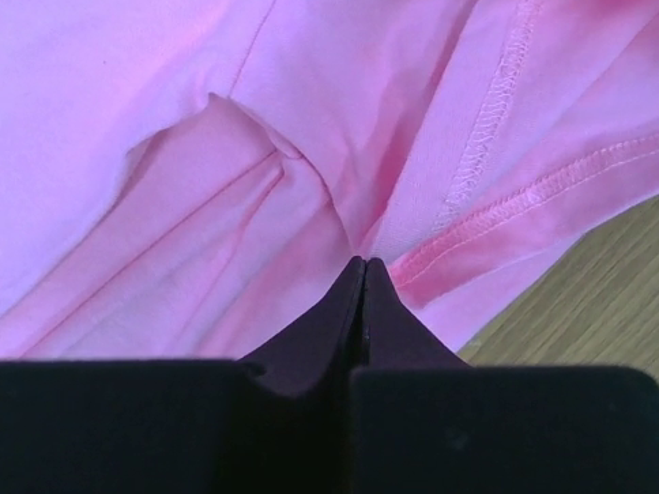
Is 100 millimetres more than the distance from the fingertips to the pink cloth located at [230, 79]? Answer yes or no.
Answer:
Yes
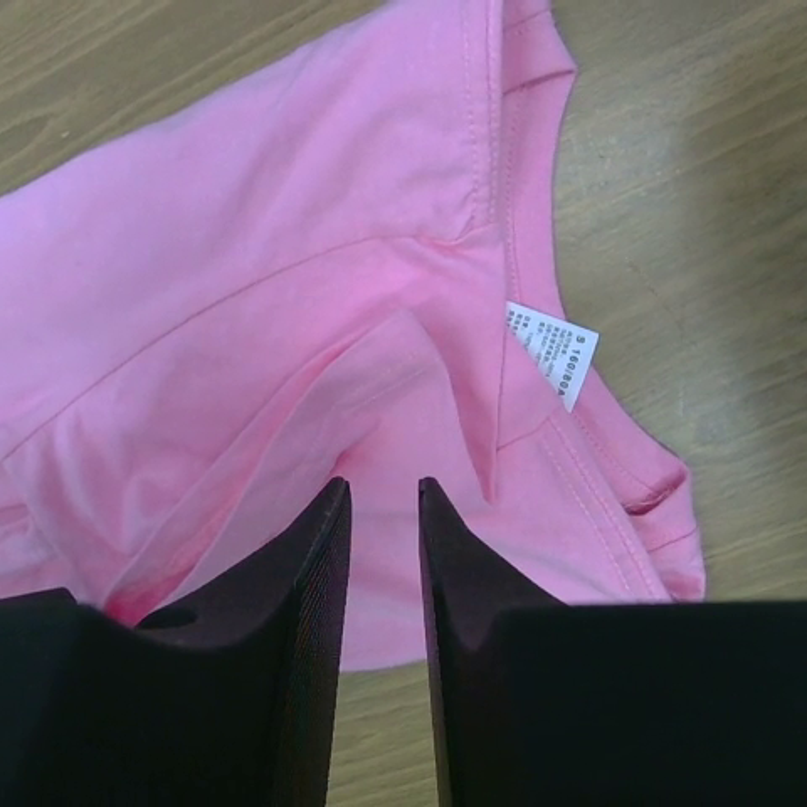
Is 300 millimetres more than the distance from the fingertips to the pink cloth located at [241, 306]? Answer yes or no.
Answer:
Yes
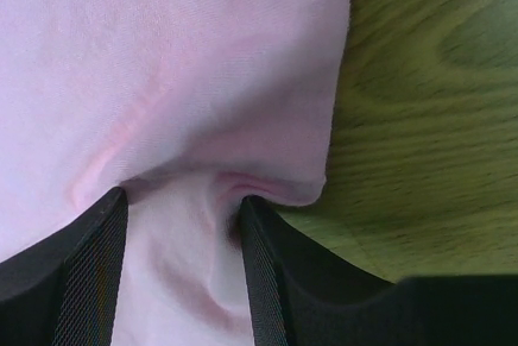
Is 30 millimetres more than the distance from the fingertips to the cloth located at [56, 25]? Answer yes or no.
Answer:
No
